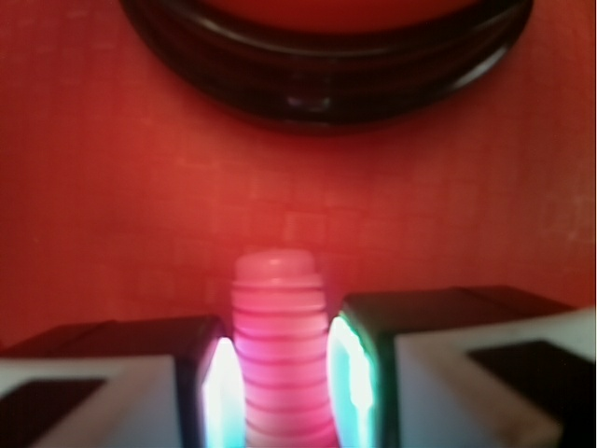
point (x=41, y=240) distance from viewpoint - 8.0 cm.
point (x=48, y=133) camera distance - 7.7 cm.
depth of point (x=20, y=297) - 8.1 cm.
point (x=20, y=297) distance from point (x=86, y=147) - 4.7 cm.
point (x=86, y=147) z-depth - 7.7 cm.
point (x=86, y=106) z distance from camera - 7.7 cm.
